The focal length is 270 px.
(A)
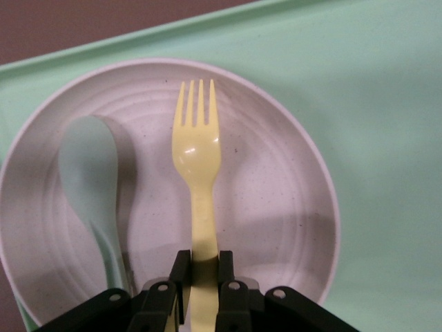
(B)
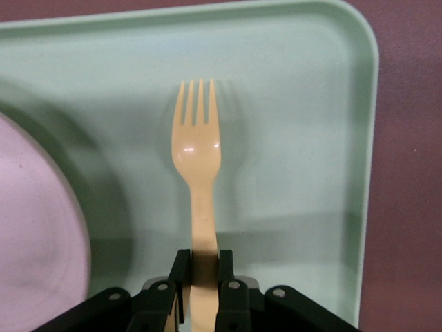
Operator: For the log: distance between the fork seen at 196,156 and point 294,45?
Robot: 3.1 inches
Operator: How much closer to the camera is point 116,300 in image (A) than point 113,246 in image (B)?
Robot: 2.9 inches
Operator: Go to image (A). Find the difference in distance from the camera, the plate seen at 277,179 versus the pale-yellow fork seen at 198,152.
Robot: 0.9 inches
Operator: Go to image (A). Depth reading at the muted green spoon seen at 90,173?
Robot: 6.0 inches
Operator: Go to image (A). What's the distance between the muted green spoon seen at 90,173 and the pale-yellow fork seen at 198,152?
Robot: 2.5 inches
